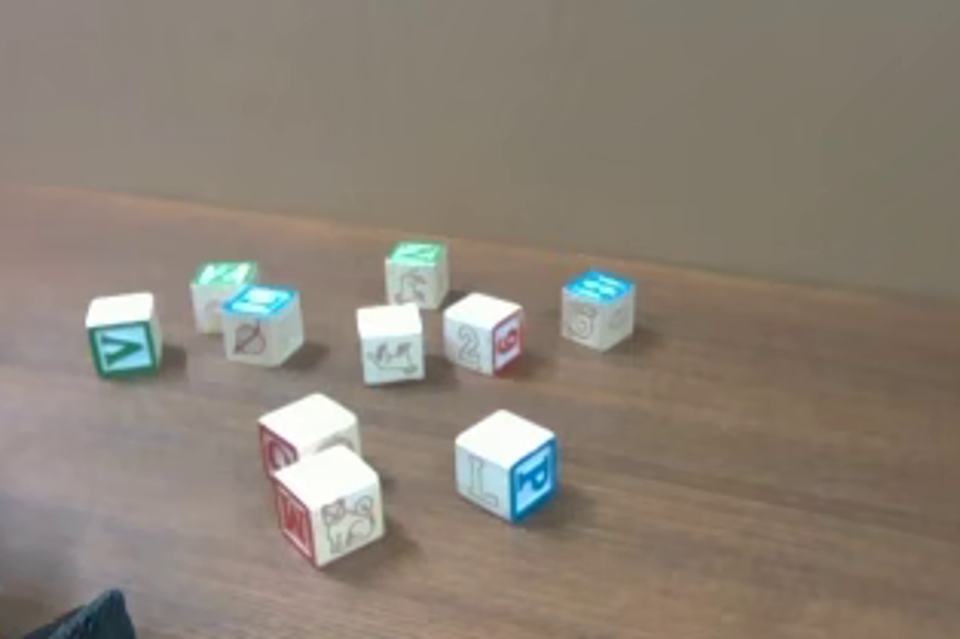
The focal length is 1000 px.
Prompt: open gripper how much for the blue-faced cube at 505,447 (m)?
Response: The blue-faced cube at 505,447: about 0.05 m.

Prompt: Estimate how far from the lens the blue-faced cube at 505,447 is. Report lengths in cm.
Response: About 40 cm from the camera.

